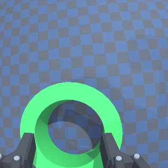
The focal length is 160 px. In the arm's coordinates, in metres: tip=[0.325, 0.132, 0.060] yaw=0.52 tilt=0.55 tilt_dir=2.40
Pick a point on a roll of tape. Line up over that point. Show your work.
Roll of tape: pixel (46, 148)
Going straight down, the gripper lands at: (76, 129)
Offset right in the image ≈ -0.033 m
Offset up in the image ≈ -0.021 m
Image right, in the arm's axes = (cos(yaw), sin(yaw)) = (cos(0.52), sin(0.52)) = (0.868, 0.497)
Image up, in the arm's axes = (-sin(yaw), cos(yaw)) = (-0.497, 0.868)
Move = offset right × image right + offset up × image up = -0.033 × (0.868, 0.497) + (-0.021) × (-0.497, 0.868) = (-0.018, -0.035) m
Target = tip + move = (0.325, 0.132) + (-0.018, -0.035) = (0.307, 0.097) m
Length of the move = √((-0.018)² + (-0.035)²) = 0.039 m
Lined up before moving (within 0.02 m)? 0.039 ≥ 0.02, so no
